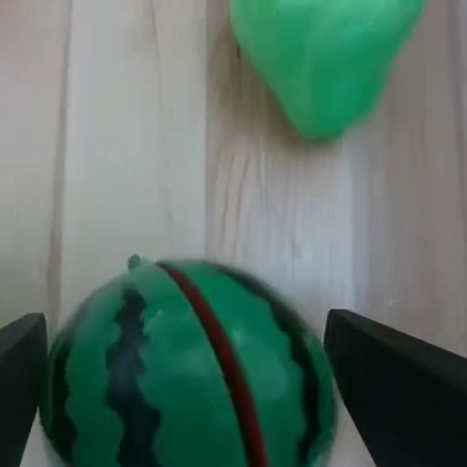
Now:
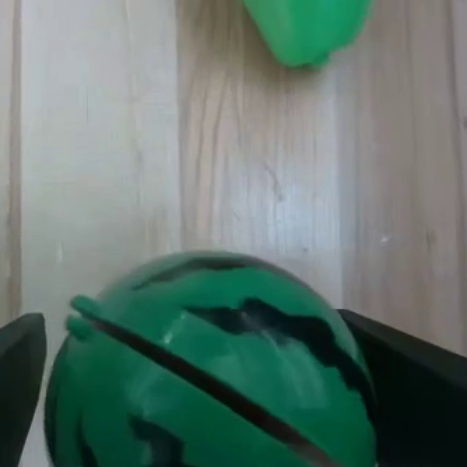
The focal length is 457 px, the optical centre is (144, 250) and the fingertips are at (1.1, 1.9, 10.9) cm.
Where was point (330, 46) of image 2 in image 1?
[344, 122]
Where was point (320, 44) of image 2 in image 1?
[335, 120]
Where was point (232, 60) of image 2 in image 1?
[256, 133]
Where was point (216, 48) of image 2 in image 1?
[241, 123]
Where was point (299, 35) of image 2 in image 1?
[317, 115]
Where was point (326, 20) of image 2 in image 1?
[341, 100]
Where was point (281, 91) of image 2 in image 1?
[300, 160]
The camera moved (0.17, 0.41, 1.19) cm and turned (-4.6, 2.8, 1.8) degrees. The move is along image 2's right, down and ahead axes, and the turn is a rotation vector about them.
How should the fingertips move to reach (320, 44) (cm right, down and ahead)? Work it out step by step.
Match in image 1: (335, 120)
Lens distortion: small
Corrected for the turn = (335, 120) rotated by (4.6, -2.8, -1.8) degrees = (309, 77)
Shift in y = 77 - 44 = 33 px
Pixels from centre = 77 - 250 = -173 px
Depth = (focal length * move down - pixels from centre * move ahead) / shift = (457 * 0.41 - (-173) * 1.19) / 33 = (187.37 - (-205.87)) / 33 = 393.24 / 33 = 11.9 cm
Right of the camera = (x - centre x) * depth / focal length = (320 - 144) * 11.9 / 457 = 4.6 cm
Down from the camera = (y - centre y) * depth / focal length = (44 - 250) * 11.9 / 457 = -5.4 cm
Offset = (right, down, depth) - fingertips = (4.6, -5.4, 11.9) - (1.1, 1.9, 10.9) = (3.5, -7.3, 1.0) cm
Between the fingers? no
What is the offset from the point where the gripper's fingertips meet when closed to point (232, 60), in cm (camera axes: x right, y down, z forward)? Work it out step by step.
Match in image 1: (256, 133)
Lens distortion: small
Corrected for the turn = (256, 133) rotated by (4.6, -2.8, -1.8) degrees = (231, 91)
Shift in y = 91 - 60 = 31 px
Pixels from centre = 91 - 250 = -159 px
Depth = (focal length * move down - pixels from centre * move ahead) / shift = (457 * 0.41 - (-159) * 1.19) / 31 = (187.37 - (-189.21)) / 31 = 376.58 / 31 = 12.1 cm
Right of the camera = (x - centre x) * depth / focal length = (232 - 144) * 12.1 / 457 = 2.3 cm
Down from the camera = (y - centre y) * depth / focal length = (60 - 250) * 12.1 / 457 = -5.0 cm
Offset = (right, down, depth) - fingertips = (2.3, -5.0, 12.1) - (1.1, 1.9, 10.9) = (1.2, -6.9, 1.2) cm
Between the fingers? no
